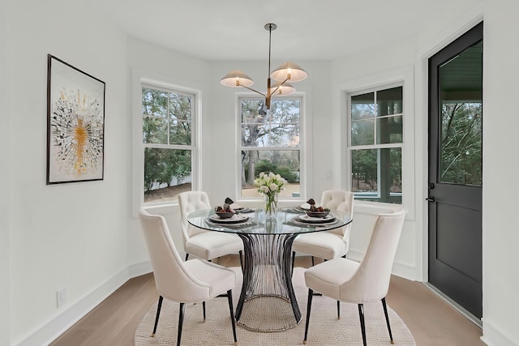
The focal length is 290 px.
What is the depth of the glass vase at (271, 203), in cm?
245.2
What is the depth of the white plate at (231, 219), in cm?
220.5
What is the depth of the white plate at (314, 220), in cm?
216.8
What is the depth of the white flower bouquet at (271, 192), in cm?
238.7
